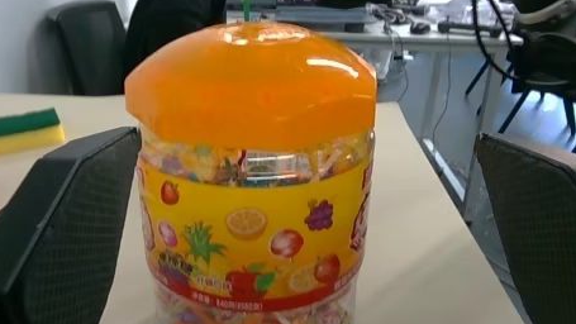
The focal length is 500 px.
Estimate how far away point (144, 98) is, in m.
0.25
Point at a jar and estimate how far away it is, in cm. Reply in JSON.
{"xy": [256, 112], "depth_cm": 22.5}
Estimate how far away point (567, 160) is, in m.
0.07
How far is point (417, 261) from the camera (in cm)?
42.0
